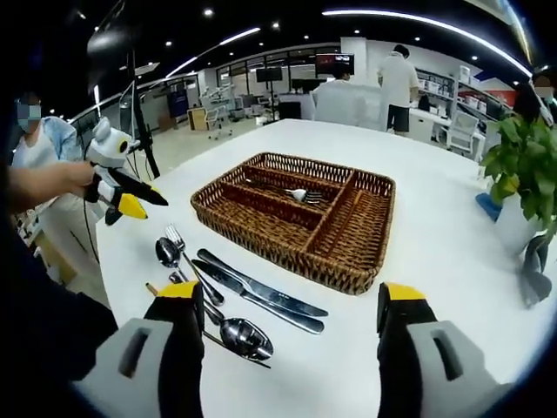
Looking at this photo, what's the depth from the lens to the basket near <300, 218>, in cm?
30.5

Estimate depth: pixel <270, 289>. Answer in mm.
228

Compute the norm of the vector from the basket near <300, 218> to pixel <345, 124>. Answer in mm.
899

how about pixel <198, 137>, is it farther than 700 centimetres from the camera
No.

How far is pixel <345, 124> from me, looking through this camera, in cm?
98.9

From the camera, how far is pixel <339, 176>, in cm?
40.6

